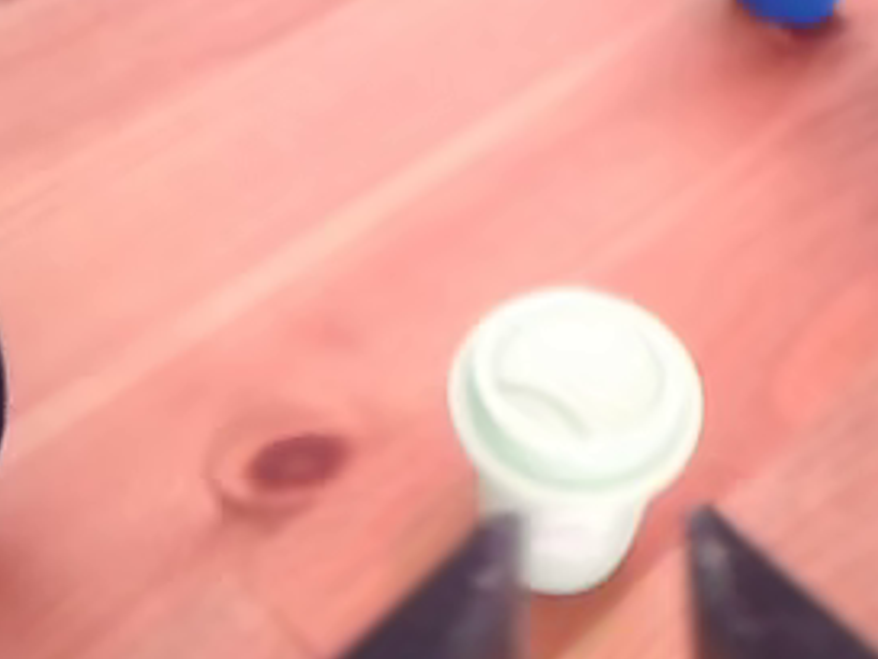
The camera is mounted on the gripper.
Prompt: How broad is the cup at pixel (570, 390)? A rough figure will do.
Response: 3cm

